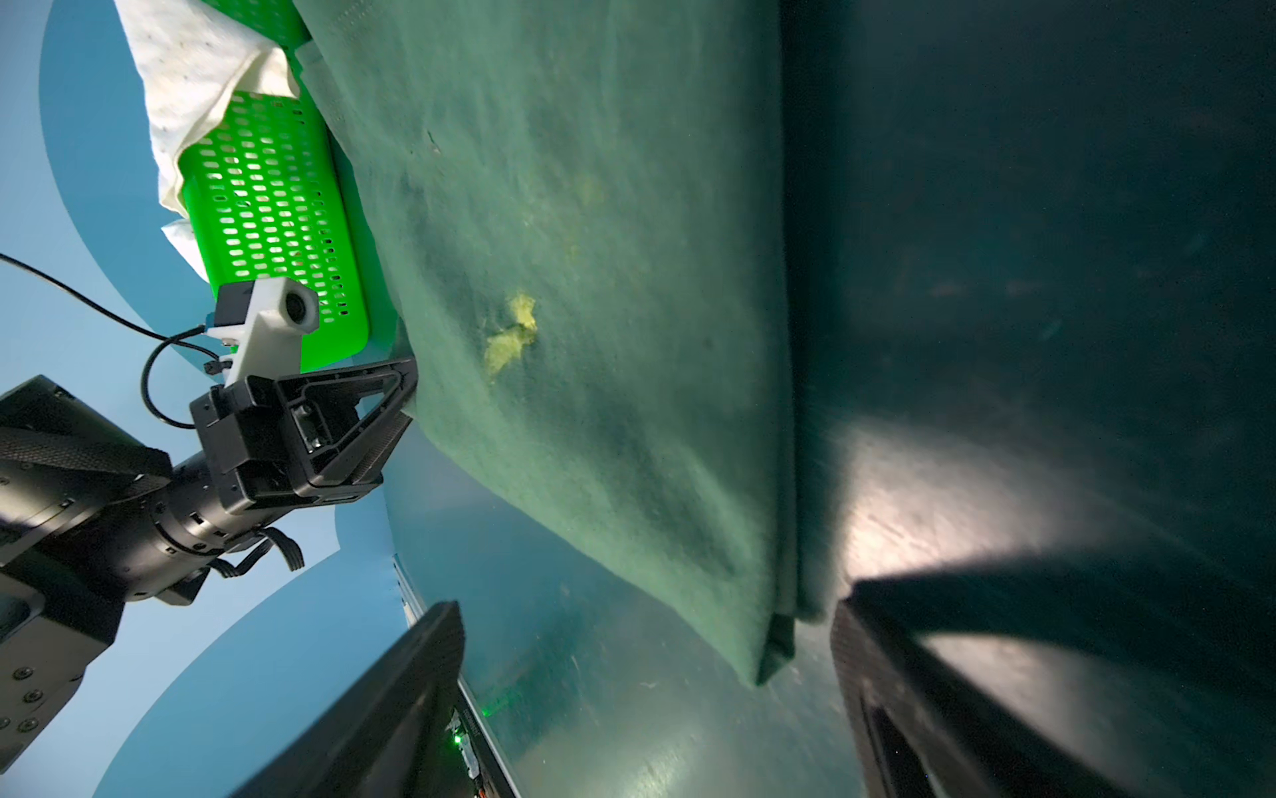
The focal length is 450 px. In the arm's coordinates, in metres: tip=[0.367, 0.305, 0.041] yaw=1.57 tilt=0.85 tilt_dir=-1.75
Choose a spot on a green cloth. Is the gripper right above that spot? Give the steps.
Green cloth: pixel (560, 137)
Spot straight below the gripper: (701, 575)
Offset right in the image ≈ -0.044 m
Offset up in the image ≈ 0.093 m
Image right, in the arm's axes = (cos(yaw), sin(yaw)) = (cos(1.57), sin(1.57)) = (0.001, 1.000)
Image up, in the arm's axes = (-sin(yaw), cos(yaw)) = (-1.000, 0.001)
Move = offset right * image right + offset up * image up = -0.044 * (0.001, 1.000) + 0.093 * (-1.000, 0.001) = (-0.093, -0.044) m
Goal = tip + move = (0.367, 0.305) + (-0.093, -0.044) = (0.274, 0.261) m
Distance to move = sqrt((-0.093)^2 + (-0.044)^2) = 0.103 m
Lined up (within 0.02 m)? 0.103 >= 0.02, so no
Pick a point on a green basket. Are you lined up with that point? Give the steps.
Green basket: pixel (263, 195)
Spot straight below the gripper: (701, 575)
Offset right in the image ≈ -0.409 m
Offset up in the image ≈ 0.087 m
Image right, in the arm's axes = (cos(yaw), sin(yaw)) = (cos(1.57), sin(1.57)) = (0.001, 1.000)
Image up, in the arm's axes = (-sin(yaw), cos(yaw)) = (-1.000, 0.001)
Move = offset right * image right + offset up * image up = -0.409 * (0.001, 1.000) + 0.087 * (-1.000, 0.001) = (-0.087, -0.409) m
Goal = tip + move = (0.367, 0.305) + (-0.087, -0.409) = (0.280, -0.104) m
Distance to move = sqrt((-0.087)^2 + (-0.409)^2) = 0.418 m
Lined up (within 0.02 m)? 0.418 >= 0.02, so no
